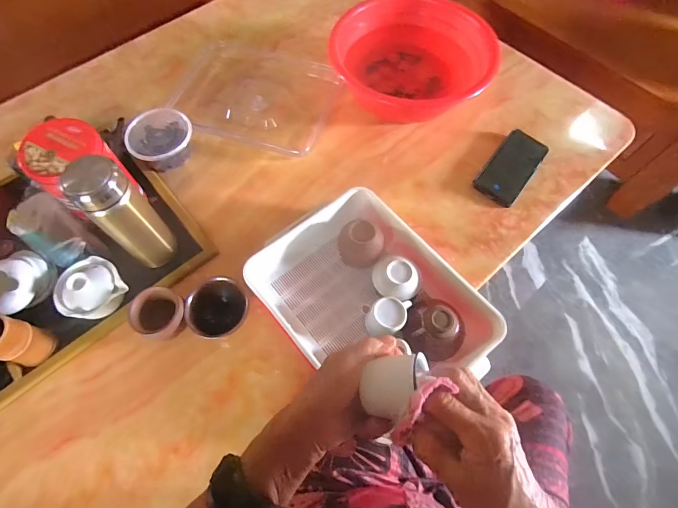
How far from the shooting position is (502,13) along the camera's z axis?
1124mm

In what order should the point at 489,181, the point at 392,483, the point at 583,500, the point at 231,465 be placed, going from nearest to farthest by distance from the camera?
the point at 231,465
the point at 392,483
the point at 489,181
the point at 583,500

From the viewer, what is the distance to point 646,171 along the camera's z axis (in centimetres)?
120.4

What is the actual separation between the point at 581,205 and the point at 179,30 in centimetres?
130.5

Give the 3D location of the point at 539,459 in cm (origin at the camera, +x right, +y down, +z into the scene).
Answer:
(26.4, 27.2, 51.8)

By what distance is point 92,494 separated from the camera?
44.8 centimetres

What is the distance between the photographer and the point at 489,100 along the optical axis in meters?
0.76

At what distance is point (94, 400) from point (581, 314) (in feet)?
4.28

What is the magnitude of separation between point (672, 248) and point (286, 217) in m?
1.50

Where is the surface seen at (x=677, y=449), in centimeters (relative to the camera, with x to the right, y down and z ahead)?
(93.5, 54.0, 110.5)

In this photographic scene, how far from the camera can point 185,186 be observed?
2.090 feet

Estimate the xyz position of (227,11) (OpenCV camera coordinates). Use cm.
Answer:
(-26.1, -56.3, 84.4)

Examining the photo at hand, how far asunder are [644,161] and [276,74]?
1136 millimetres

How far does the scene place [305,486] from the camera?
44.1cm

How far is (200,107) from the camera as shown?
717 mm

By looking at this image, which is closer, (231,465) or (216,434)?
(231,465)

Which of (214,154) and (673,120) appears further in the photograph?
(673,120)

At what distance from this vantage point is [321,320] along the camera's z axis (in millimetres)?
560

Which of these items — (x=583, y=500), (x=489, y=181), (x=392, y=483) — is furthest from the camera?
(x=583, y=500)

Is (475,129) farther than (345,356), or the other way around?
(475,129)

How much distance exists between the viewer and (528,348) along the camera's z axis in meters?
1.17

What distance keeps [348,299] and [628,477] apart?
103.0cm

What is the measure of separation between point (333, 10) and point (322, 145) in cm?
40.9
